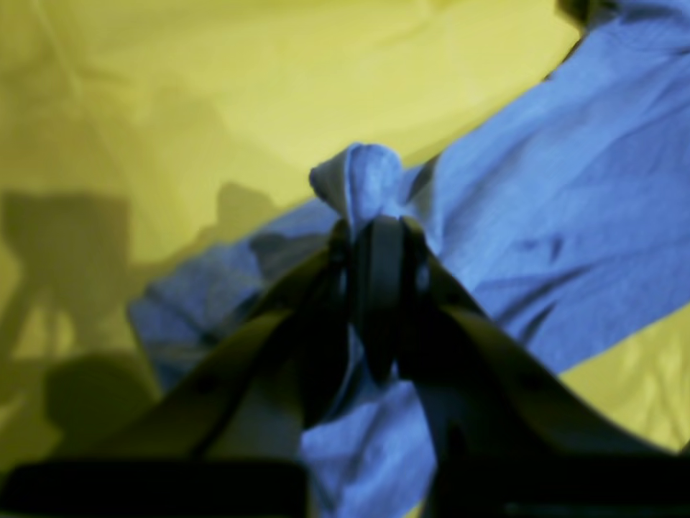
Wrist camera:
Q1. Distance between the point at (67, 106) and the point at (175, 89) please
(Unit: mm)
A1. about 48 millimeters

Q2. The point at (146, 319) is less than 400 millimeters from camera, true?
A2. yes

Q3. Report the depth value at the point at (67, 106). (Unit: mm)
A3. about 189 millimeters

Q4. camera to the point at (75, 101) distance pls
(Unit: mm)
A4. about 190 millimeters

